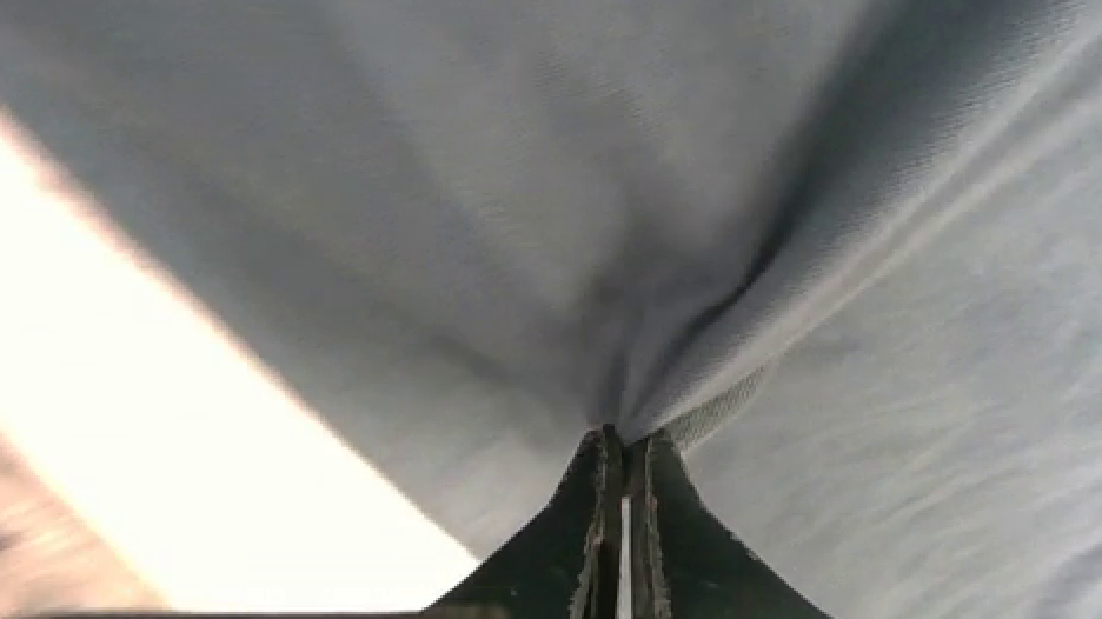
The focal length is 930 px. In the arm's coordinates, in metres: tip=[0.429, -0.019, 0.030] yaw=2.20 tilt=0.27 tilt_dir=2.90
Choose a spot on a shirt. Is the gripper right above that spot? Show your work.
Shirt: at (813, 67)
Going straight down, the gripper lands at: (611, 384)
Gap right in the picture ≈ 0.031 m
Gap up in the picture ≈ 0.055 m
Picture right, in the arm's axes = (cos(yaw), sin(yaw)) = (cos(2.20), sin(2.20)) = (-0.589, 0.808)
Picture up, in the arm's axes = (-sin(yaw), cos(yaw)) = (-0.808, -0.589)
Move = gap right · picture right + gap up · picture up = 0.031 · (-0.589, 0.808) + 0.055 · (-0.808, -0.589) = (-0.063, -0.007) m
Target = tip + move = (0.429, -0.019) + (-0.063, -0.007) = (0.366, -0.026) m
Distance to move = √((-0.063)² + (-0.007)²) = 0.063 m
Lined up (within 0.02 m)? 0.063 ≥ 0.02, so no
